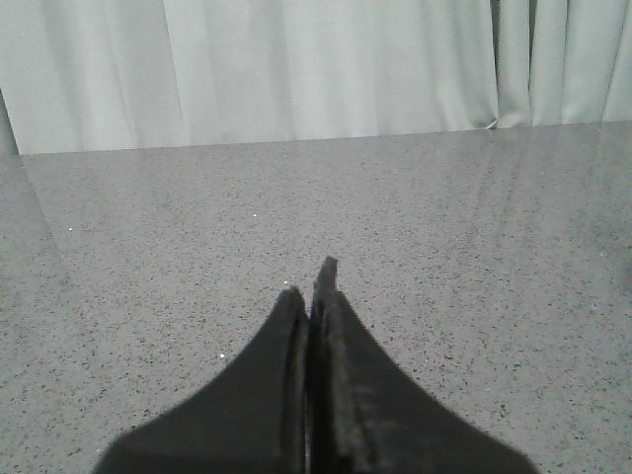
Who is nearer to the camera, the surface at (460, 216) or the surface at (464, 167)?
The surface at (460, 216)

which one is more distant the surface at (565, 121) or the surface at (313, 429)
The surface at (565, 121)

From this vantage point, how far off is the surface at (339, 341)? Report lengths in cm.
About 8.8cm

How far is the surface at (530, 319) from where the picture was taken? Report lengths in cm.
About 39.2cm

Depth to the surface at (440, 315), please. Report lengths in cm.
About 40.2cm

